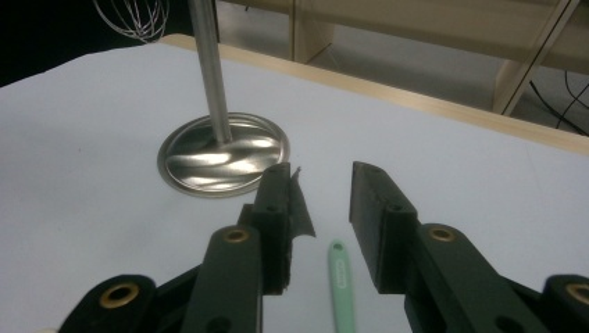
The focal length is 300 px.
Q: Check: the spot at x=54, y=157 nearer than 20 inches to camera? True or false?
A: True.
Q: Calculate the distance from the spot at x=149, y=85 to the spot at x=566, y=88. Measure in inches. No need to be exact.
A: 92 inches.
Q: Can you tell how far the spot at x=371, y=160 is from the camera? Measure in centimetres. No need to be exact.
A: 35 centimetres.
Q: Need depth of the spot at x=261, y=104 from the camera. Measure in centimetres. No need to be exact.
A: 42 centimetres.
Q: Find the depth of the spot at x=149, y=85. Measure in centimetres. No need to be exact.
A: 45 centimetres.
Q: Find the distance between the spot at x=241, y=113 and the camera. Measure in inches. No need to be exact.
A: 16 inches.
